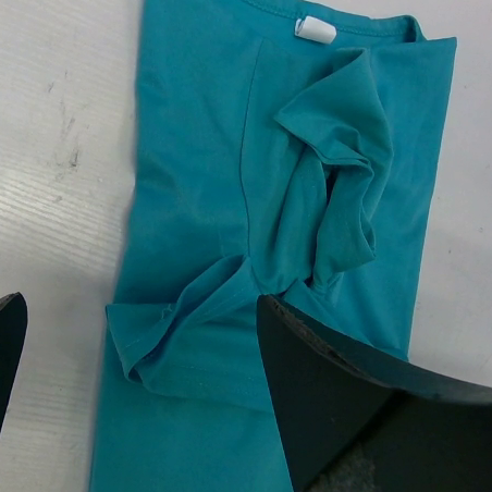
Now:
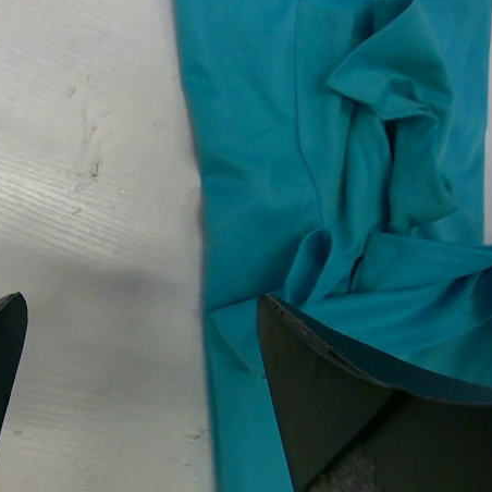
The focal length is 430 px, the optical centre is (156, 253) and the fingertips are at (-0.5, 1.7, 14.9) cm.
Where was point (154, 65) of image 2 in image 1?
[127, 62]
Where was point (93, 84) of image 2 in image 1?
[70, 79]
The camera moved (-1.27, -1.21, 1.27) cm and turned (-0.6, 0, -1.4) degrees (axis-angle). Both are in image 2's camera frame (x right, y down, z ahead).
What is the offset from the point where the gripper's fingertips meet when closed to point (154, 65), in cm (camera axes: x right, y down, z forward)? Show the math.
In image 1: (127, 62)
Lens distortion: small
Without the rotation = (127, 62) rotated by (0.6, 0, 1.4) degrees = (132, 56)
Shift in x = 132 − 154 = -22 px
Pixels from centre = 132 − 156 = -24 px
Depth = (focal length × move right − pixels from centre × move ahead) / shift = (430 × (-1.27) − (-24) × 1.27) / (-22) = (-546.1 − (-30.48)) / (-22) = -515.62 / (-22) = 23.4 cm
Right of the camera = (x − centre x) × depth / focal length = (154 − 156) × 23.4 / 430 = -0.1 cm
Down from the camera = (y − centre y) × depth / focal length = (65 − 253) × 23.4 / 430 = -10.2 cm
From the fingertips = (right, down, depth) − fingertips = (-0.1, -10.2, 23.4) − (-0.5, 1.7, 14.9) = (0.4, -11.9, 8.5) cm
Between the fingers? no
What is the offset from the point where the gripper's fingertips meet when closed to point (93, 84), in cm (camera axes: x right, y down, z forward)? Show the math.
In image 1: (70, 79)
Lens distortion: small
Without the rotation = (70, 79) rotated by (0.6, 0, 1.4) degrees = (74, 72)
Shift in x = 74 − 93 = -19 px
Pixels from centre = 74 − 156 = -82 px
Depth = (focal length × move right − pixels from centre × move ahead) / shift = (430 × (-1.27) − (-82) × 1.27) / (-19) = (-546.1 − (-104.14)) / (-19) = -441.96 / (-19) = 23.3 cm
Right of the camera = (x − centre x) × depth / focal length = (93 − 156) × 23.3 / 430 = -3.4 cm
Down from the camera = (y − centre y) × depth / focal length = (84 − 253) × 23.3 / 430 = -9.2 cm
From the fingertips = (right, down, depth) − fingertips = (-3.4, -9.2, 23.3) − (-0.5, 1.7, 14.9) = (-2.9, -10.9, 8.4) cm
Between the fingers? no
